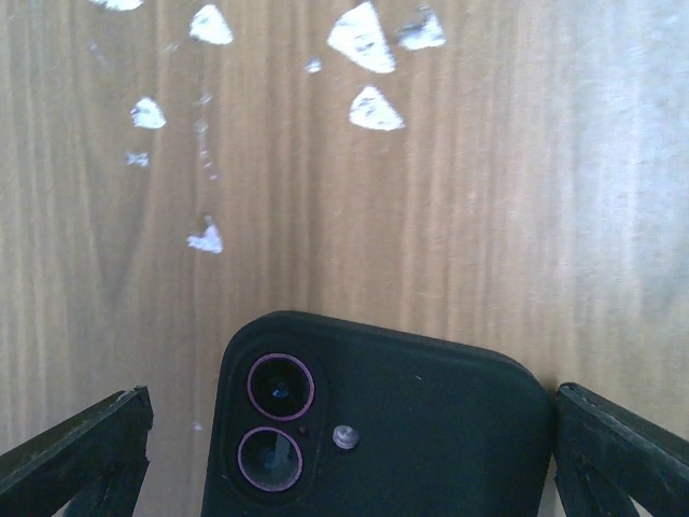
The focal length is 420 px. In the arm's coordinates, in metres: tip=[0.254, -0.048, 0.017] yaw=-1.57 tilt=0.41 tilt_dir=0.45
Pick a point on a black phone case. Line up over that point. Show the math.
Black phone case: pixel (453, 419)
Spot straight below the gripper: (347, 412)
Error right in the picture ≈ 0.024 m
Error up in the picture ≈ -0.001 m
Picture right, in the arm's axes = (cos(yaw), sin(yaw)) = (cos(-1.57), sin(-1.57)) = (0.001, -1.000)
Picture up, in the arm's axes = (-sin(yaw), cos(yaw)) = (1.000, 0.001)
Move = error right * picture right + error up * picture up = 0.024 * (0.001, -1.000) + (-0.001) * (1.000, 0.001) = (-0.001, -0.024) m
New position = tip + move = (0.254, -0.048) + (-0.001, -0.024) = (0.253, -0.072) m
Length of the move = sqrt((-0.001)^2 + (-0.024)^2) = 0.024 m
Lined up to begin with (within 0.02 m)? 0.024 >= 0.02, so no
